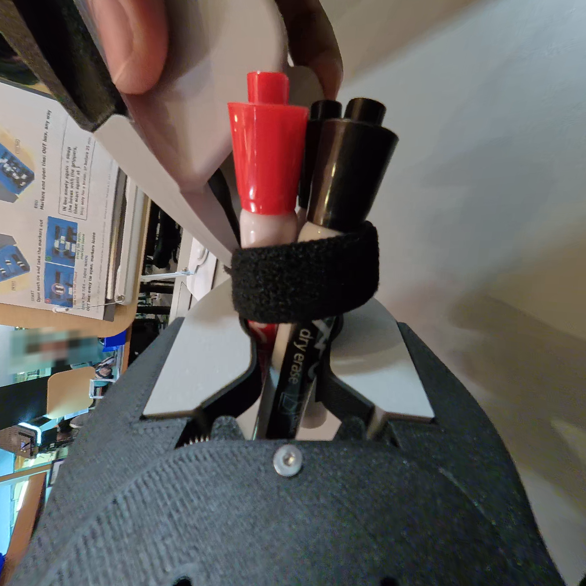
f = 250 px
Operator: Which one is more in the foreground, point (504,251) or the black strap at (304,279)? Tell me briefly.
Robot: The black strap at (304,279) is closer.
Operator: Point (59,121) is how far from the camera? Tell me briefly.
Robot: Point (59,121) sits about 313 mm away.
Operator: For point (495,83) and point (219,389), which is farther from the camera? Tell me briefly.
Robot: Farther: point (495,83)
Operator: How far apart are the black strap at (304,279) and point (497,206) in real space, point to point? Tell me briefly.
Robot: The distance is about 138 mm.
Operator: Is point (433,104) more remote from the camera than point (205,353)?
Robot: yes
